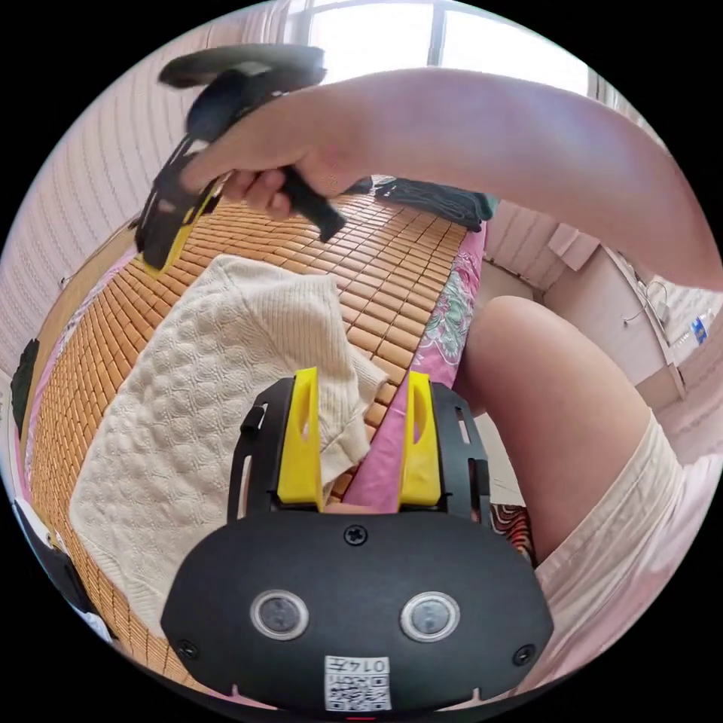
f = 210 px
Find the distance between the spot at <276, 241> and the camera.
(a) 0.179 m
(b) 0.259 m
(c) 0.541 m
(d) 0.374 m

d

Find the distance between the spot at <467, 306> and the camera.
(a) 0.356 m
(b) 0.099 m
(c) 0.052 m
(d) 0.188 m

a

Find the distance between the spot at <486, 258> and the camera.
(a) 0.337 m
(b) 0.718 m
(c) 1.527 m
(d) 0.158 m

c

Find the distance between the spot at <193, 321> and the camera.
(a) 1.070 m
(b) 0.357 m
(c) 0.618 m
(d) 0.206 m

d

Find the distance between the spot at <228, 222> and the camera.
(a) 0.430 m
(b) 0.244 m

a

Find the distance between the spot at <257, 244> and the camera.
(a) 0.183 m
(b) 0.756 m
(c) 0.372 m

c

